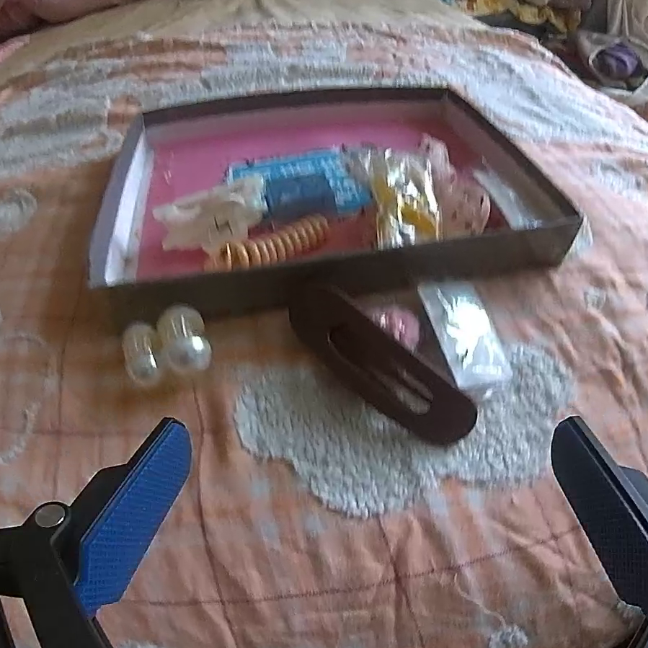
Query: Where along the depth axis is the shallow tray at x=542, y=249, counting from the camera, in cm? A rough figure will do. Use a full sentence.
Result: The shallow tray at x=542, y=249 appears at a camera distance of 27 cm.
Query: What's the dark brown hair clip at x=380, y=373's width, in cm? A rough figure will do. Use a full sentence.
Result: Edge to edge, the dark brown hair clip at x=380, y=373 spans 3 cm.
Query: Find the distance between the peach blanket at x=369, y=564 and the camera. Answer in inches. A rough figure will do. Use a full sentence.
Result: In camera coordinates, the peach blanket at x=369, y=564 has a depth of 6 in.
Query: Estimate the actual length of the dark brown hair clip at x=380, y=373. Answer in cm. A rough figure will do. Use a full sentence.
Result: The actual length of the dark brown hair clip at x=380, y=373 is close to 11 cm.
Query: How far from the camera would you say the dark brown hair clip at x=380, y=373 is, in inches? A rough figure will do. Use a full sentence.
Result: In camera coordinates, the dark brown hair clip at x=380, y=373 has a depth of 8 in.
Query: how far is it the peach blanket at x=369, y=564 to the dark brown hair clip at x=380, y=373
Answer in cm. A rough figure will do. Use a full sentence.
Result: Taking depth into account, the peach blanket at x=369, y=564 and the dark brown hair clip at x=380, y=373 are 9 cm apart.
